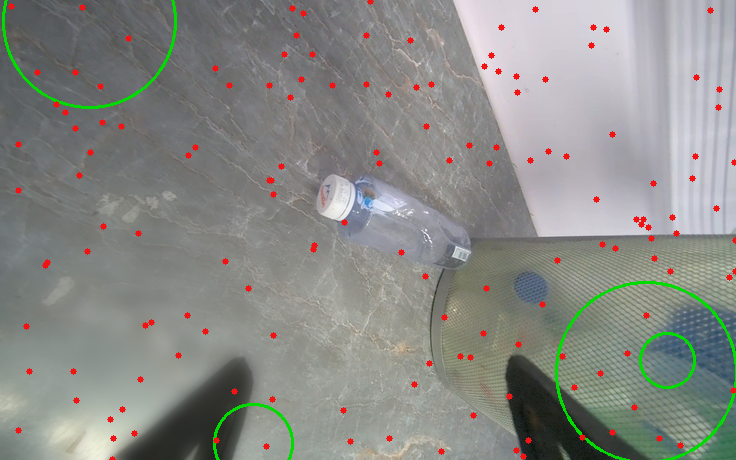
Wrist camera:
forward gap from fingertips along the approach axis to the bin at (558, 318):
11 centimetres
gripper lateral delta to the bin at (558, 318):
17 centimetres to the right
